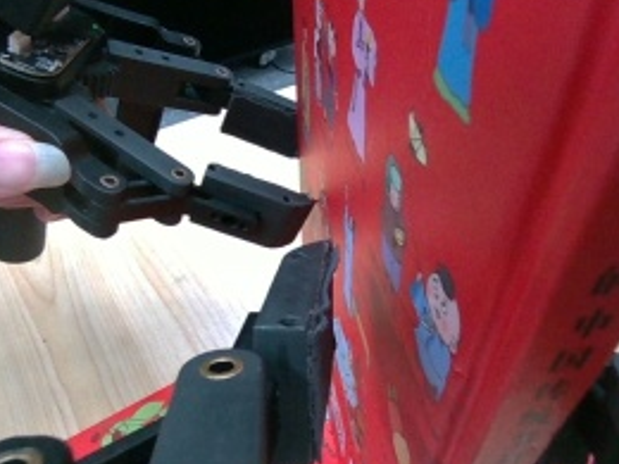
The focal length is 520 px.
<question>Tell me the distance from the camera to the surface at column 146, row 329. Spell it out.</question>
<answer>twelve inches</answer>
<question>Can you tell if the surface at column 91, row 51 is closer to the camera than the surface at column 574, row 215? True or false?</question>
<answer>false</answer>
<question>Tell me how far it is between the surface at column 574, row 215 and the surface at column 146, row 329. Spell it out.</question>
<answer>twelve inches</answer>
<question>Can you tell how far the surface at column 291, row 182 is from the camera? Spell it out.</question>
<answer>sixteen inches</answer>
<question>How far is the surface at column 236, row 284 from me, looking through this camera? Spell it out.</question>
<answer>thirteen inches</answer>
<question>From the camera, how far is the surface at column 141, row 110? Spell it out.</question>
<answer>nine inches</answer>
<question>Of the surface at column 155, row 296 and the standing book at column 527, row 203, which one is farther from the camera?</question>
<answer>the surface at column 155, row 296</answer>
